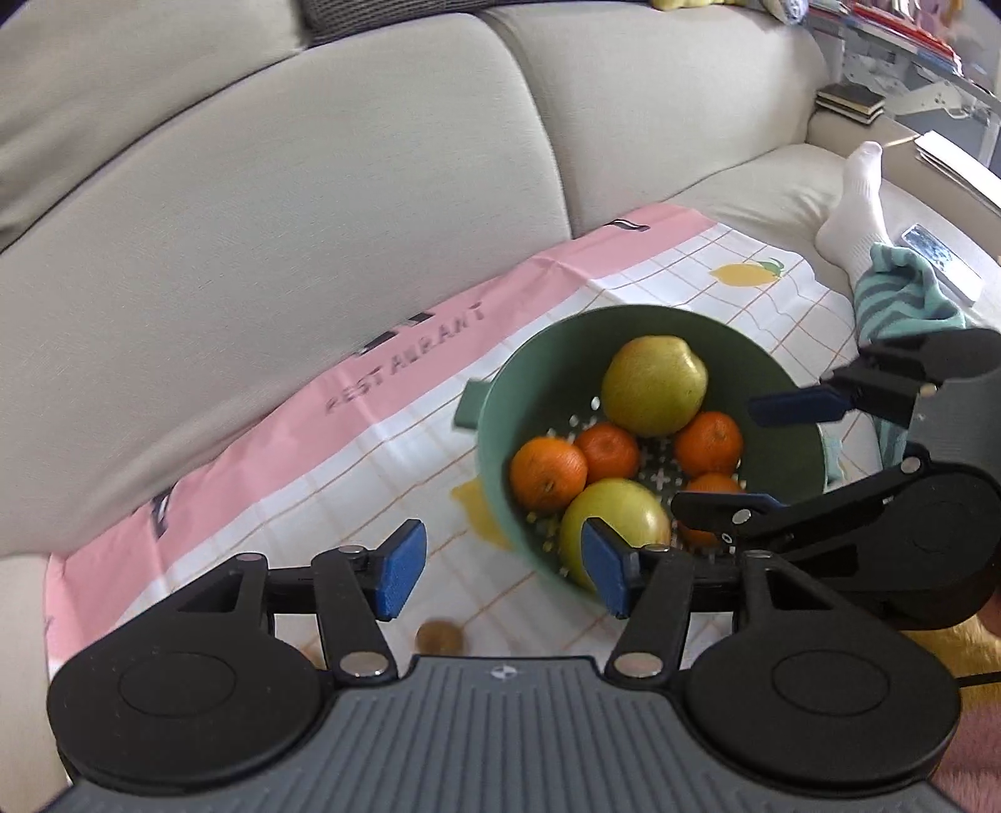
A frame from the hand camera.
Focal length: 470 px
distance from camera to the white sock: 40.6 cm
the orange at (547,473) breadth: 4.5 cm
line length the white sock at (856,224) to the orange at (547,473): 50.4 cm
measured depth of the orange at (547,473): 25.8 cm
